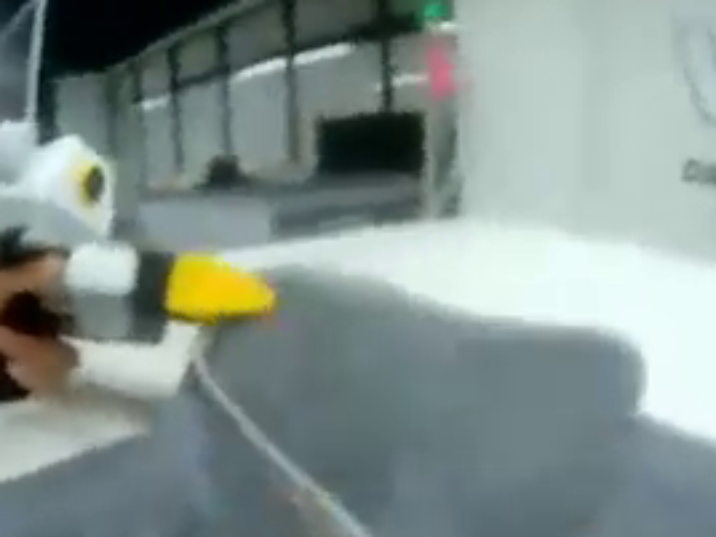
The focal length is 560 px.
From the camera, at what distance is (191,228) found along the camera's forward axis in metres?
2.53

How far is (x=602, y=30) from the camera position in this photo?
2.33 m

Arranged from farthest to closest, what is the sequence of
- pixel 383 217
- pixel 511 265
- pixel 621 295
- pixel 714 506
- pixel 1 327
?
1. pixel 383 217
2. pixel 511 265
3. pixel 621 295
4. pixel 1 327
5. pixel 714 506

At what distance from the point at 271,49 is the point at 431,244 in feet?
13.84

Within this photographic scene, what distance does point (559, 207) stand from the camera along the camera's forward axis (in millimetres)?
2517

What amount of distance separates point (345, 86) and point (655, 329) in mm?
3959

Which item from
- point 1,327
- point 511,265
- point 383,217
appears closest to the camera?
point 1,327

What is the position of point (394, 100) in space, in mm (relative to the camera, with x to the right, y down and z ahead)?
(264, -1189, 3865)

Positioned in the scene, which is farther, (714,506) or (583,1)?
(583,1)

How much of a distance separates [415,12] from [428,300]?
11.783ft

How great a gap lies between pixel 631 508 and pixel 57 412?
30.2 centimetres

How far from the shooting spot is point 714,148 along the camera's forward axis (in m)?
2.11

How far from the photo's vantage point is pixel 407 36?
3690 millimetres

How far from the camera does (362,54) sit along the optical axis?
13.025 ft

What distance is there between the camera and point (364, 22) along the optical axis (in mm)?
3895

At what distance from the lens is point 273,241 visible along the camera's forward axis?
7.516ft

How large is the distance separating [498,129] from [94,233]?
8.393 feet

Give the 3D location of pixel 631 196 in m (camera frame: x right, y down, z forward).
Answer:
(1.258, -0.384, 2.409)

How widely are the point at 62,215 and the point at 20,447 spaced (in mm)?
125

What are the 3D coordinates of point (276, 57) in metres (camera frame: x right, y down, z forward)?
(-0.636, -1.809, 4.542)

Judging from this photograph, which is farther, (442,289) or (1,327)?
(442,289)

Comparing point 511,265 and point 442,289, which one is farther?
point 511,265

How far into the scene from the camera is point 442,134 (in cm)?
273.9
